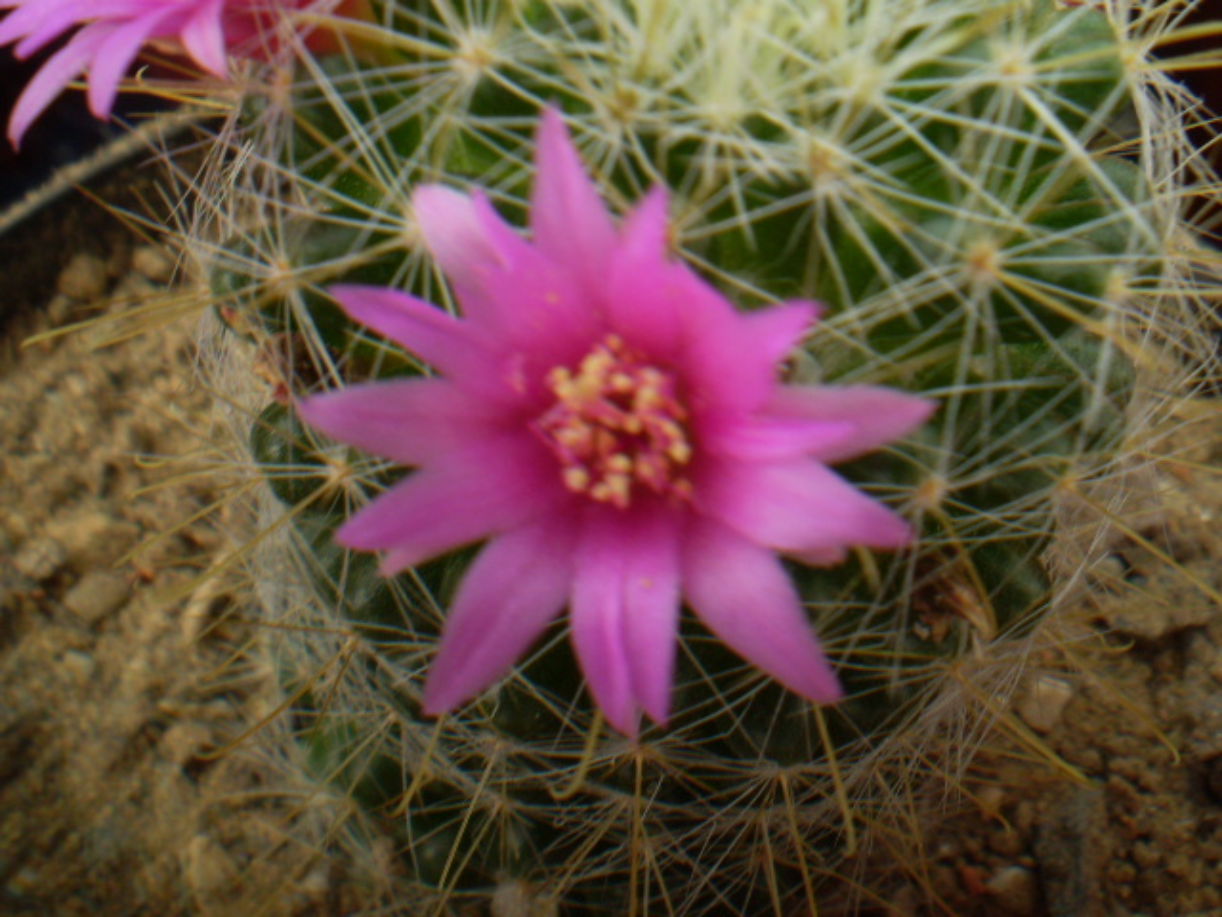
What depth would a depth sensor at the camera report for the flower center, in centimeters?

5.4 cm

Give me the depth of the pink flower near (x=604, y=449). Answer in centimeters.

5.5 cm

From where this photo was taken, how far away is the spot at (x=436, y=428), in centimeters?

5.3 cm

